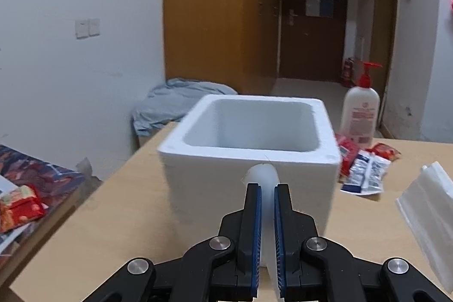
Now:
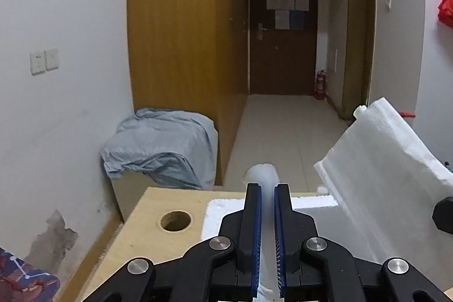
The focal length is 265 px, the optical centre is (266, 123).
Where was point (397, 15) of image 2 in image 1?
[416, 5]
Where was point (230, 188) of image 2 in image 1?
hidden
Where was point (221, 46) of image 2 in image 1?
[249, 25]
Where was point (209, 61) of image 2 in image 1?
[236, 37]
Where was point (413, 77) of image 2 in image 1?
[427, 63]
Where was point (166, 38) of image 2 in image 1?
[198, 16]
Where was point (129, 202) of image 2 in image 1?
hidden
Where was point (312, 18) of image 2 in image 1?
[342, 7]
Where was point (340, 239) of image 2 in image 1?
[292, 130]
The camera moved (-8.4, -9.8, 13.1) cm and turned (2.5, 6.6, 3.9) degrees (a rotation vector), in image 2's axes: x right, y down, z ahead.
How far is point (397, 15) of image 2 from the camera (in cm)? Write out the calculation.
In image 1: (416, 5)
Lens distortion: too large to triangulate
Estimated depth ~ 168.2 cm
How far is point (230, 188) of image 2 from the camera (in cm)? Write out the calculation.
In image 1: hidden, so can't triangulate
Estimated depth ~ 183.0 cm
